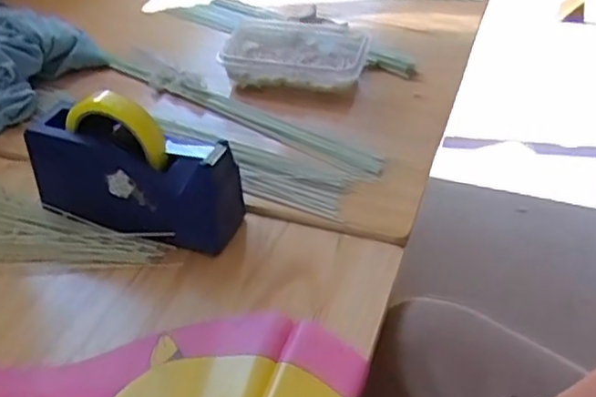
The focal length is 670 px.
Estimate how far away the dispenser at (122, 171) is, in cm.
64.2
